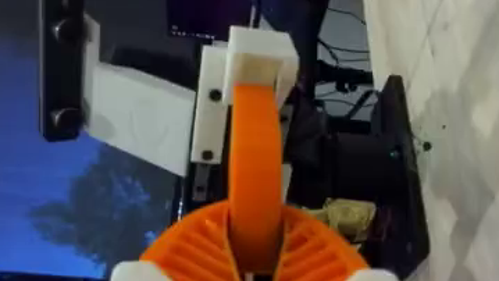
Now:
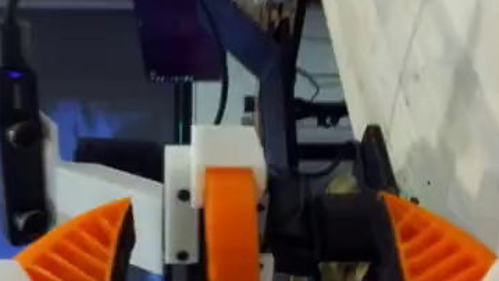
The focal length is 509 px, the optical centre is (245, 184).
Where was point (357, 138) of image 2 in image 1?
[378, 88]
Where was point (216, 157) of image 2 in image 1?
[255, 52]
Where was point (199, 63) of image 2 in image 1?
[223, 20]
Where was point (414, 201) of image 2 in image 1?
[427, 145]
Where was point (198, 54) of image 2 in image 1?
[223, 12]
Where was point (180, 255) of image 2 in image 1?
[204, 154]
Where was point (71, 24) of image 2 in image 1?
out of view
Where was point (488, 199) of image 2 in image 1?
out of view
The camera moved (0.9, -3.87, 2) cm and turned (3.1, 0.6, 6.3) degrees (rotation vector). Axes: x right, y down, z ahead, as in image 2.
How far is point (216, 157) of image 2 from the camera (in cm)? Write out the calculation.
Same point in image 1: (255, 52)
Lens distortion: small
Without the rotation = (255, 52) rotated by (-3.1, -0.6, -6.3) degrees = (237, 81)
Parallax in y = 81 - 157 = -76 px
Pixels from centre = 81 - 184 = -103 px
Depth = (focal length * move down - pixels from centre * move ahead) / parallax = (509 * (-3.87) - (-103) * 2) / (-76) = (-1969.83 - (-206)) / (-76) = -1763.83 / (-76) = 23.2 cm
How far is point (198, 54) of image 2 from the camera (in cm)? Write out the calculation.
Same point in image 1: (223, 12)
Lens distortion: small
Without the rotation = (223, 12) rotated by (-3.1, -0.6, -6.3) degrees = (201, 46)
Parallax in y = 46 - 54 = -8 px, too small to triangulate
Estimated depth ~ 214.9 cm
